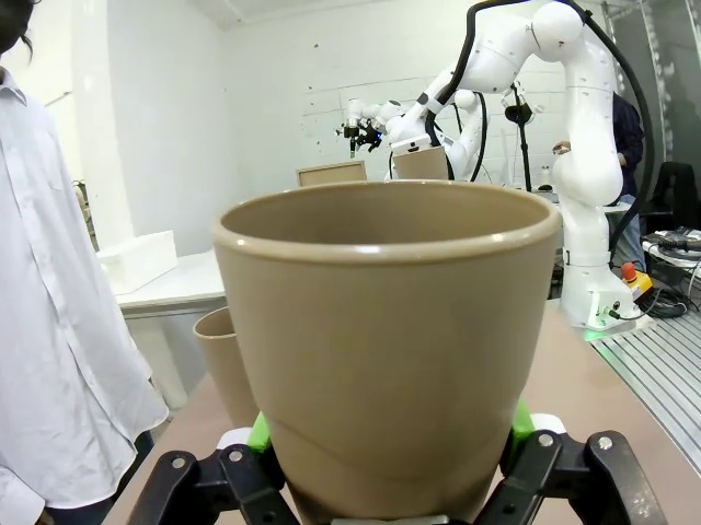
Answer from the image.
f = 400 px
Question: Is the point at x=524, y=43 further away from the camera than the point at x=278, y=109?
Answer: Nope.

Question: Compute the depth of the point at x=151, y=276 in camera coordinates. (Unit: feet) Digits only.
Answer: 4.4

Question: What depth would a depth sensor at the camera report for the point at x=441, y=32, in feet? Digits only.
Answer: 10.3

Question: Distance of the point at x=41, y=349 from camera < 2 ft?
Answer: Yep.

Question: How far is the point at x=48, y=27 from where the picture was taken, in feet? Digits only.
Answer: 5.3

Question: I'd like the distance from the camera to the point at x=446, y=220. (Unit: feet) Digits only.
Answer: 0.4

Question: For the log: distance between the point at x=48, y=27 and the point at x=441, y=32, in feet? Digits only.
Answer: 10.5

